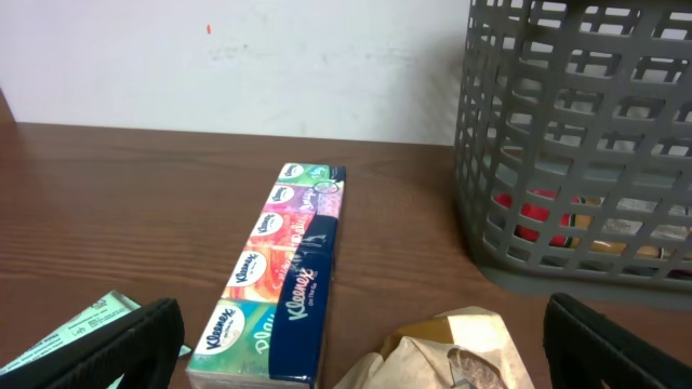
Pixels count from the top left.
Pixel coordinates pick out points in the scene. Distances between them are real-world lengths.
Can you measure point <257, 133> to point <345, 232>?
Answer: 30.6 cm
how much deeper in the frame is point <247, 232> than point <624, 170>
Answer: 14.7 cm
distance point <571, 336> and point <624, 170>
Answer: 22.2 cm
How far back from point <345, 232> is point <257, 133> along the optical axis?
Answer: 21.7 cm
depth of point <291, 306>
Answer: 23.6 cm
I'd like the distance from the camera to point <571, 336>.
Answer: 7.2 cm
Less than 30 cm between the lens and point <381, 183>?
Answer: nope
